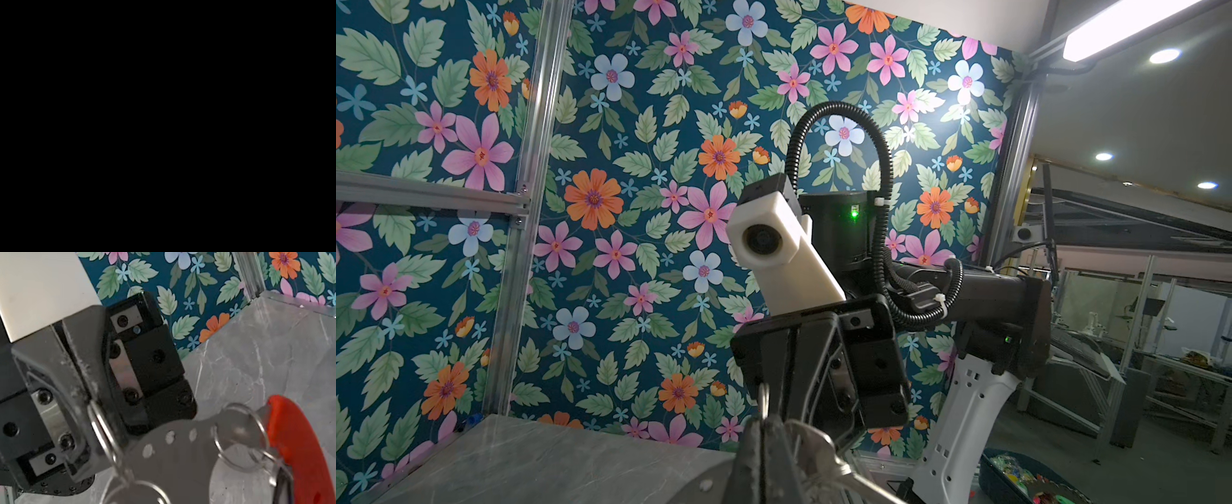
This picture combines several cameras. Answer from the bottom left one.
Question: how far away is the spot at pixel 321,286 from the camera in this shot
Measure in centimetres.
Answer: 71.8 cm from the camera.

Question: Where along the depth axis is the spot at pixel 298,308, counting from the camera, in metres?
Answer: About 0.735 m from the camera.

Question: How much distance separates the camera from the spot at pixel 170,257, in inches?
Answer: About 30.8 in.

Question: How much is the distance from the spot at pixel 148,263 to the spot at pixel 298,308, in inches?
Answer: About 12.8 in apart.

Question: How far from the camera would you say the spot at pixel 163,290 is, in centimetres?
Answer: Its depth is about 80.2 cm.

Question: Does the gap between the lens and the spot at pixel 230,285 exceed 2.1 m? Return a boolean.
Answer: false

